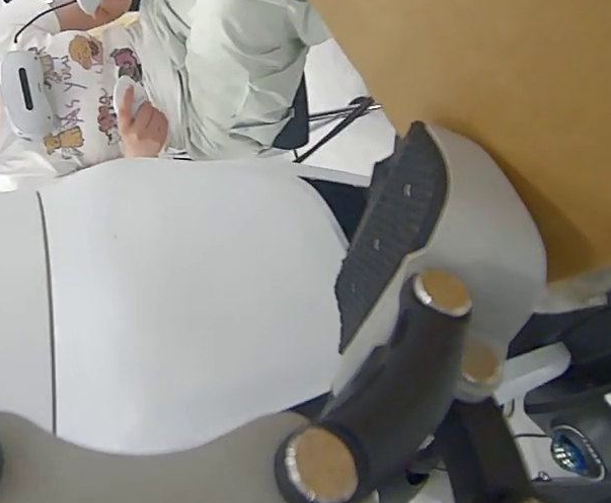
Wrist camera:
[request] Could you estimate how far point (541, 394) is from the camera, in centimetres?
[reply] 78.4cm, roughly.
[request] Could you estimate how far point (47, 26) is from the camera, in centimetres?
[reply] 75.9cm, roughly.
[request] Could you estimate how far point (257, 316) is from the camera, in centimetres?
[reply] 28.1cm, roughly.
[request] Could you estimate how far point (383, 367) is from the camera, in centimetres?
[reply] 7.8cm, roughly.
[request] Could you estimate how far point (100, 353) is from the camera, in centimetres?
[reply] 24.3cm, roughly.
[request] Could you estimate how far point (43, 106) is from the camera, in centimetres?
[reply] 74.2cm, roughly.
